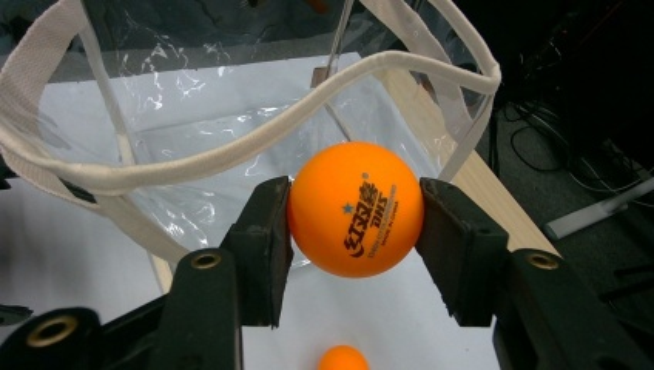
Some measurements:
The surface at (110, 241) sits 28.6 cm from the camera.
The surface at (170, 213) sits 31.1 cm from the camera.
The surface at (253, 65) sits 44.8 cm from the camera.
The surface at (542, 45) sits 148.4 cm from the camera.
